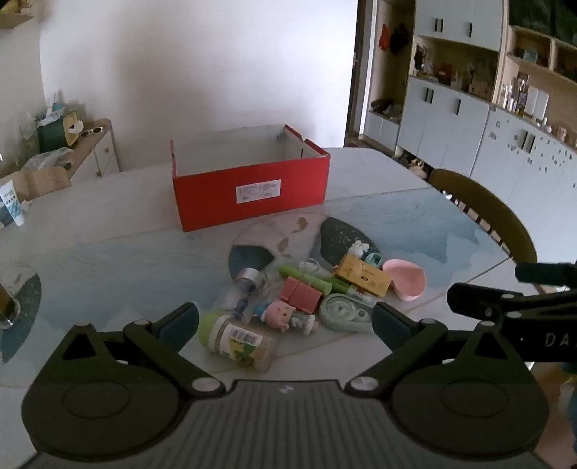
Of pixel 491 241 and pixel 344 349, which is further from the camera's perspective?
pixel 491 241

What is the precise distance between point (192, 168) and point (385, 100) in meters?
2.908

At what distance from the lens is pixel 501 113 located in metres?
1.313

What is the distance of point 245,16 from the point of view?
2.981 ft

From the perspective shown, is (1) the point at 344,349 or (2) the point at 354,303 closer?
(1) the point at 344,349

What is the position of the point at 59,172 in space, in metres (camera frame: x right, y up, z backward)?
(-0.644, 0.188, -0.550)

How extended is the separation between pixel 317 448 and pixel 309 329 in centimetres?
25.8

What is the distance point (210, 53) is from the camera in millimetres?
979

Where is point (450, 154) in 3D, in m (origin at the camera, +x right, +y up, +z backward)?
(1.412, 0.726, -1.918)

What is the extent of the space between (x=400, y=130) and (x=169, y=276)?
2.713 m

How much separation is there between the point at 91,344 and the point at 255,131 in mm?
588

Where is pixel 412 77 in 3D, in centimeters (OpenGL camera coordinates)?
(120.9, 154.7, -202.9)

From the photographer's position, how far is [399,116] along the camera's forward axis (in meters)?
2.465

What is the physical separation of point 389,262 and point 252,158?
0.406 metres

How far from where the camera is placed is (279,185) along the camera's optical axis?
0.456 meters

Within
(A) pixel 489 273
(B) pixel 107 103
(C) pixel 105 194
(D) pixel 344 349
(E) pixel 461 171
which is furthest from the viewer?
(E) pixel 461 171

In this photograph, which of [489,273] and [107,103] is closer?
[489,273]

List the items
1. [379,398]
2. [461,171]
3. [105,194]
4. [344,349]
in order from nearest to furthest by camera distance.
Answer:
[379,398] → [344,349] → [105,194] → [461,171]

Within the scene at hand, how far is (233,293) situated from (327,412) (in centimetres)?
31.2

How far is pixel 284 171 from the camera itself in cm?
44.0

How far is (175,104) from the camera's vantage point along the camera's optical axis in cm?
107.7

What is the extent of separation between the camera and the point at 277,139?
2.012ft

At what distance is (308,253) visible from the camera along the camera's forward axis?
0.415 metres
